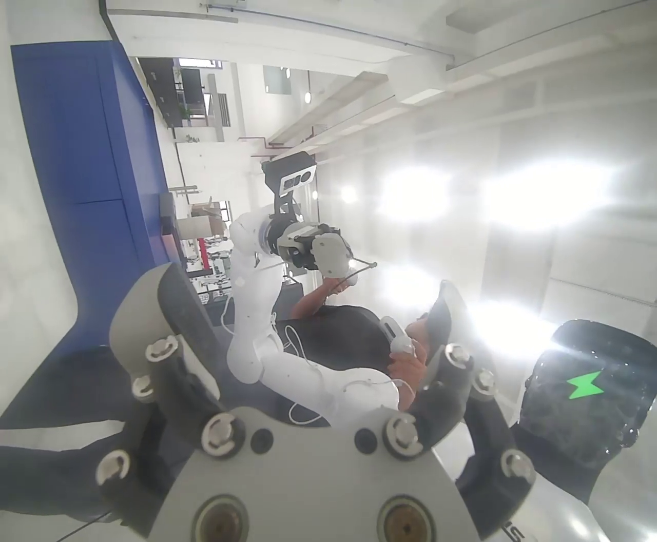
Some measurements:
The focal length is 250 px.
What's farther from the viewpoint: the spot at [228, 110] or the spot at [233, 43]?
the spot at [228, 110]
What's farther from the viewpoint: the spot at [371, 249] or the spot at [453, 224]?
the spot at [371, 249]
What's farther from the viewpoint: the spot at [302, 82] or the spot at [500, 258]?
the spot at [302, 82]
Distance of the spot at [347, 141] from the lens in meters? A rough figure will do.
about 7.2 m
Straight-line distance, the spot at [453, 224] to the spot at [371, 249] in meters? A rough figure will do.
about 2.3 m
